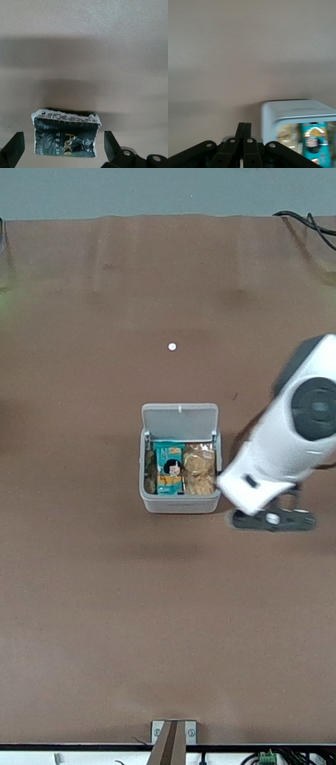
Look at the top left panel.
how far r the fingers from the black packet at (65, 133) -> Approximately 0.8 inches.
